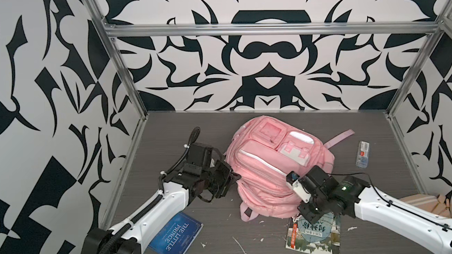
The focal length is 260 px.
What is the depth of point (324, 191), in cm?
62.6
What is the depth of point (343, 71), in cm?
113.1
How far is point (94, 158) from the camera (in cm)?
92.8
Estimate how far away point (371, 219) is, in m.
0.55
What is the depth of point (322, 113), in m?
1.26
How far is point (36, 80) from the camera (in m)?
0.67
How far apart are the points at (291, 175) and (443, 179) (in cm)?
61.0
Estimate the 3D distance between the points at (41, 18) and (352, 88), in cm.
112.6
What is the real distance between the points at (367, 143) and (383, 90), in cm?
28.2
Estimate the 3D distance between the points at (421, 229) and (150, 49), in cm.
104.9
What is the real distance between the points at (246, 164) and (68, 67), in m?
0.62
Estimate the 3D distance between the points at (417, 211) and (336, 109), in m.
0.85
